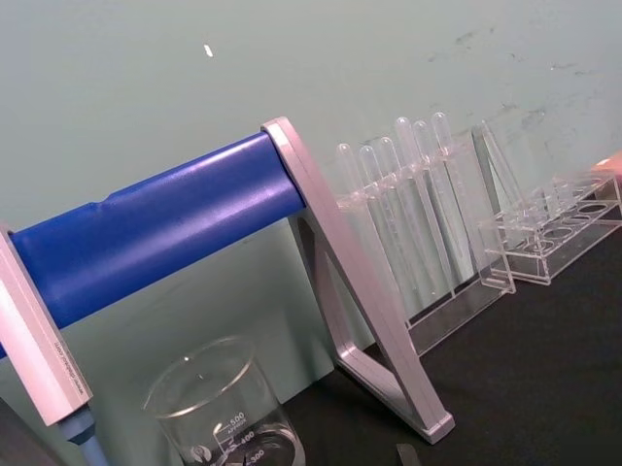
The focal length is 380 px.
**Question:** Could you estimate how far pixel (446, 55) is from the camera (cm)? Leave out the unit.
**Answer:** 55.7

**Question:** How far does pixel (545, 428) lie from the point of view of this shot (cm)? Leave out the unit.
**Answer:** 31.6

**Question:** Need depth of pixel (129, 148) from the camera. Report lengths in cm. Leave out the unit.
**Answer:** 41.5

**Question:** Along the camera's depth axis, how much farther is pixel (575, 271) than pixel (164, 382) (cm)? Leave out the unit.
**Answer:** 12.0

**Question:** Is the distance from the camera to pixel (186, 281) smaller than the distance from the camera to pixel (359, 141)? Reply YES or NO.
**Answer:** YES

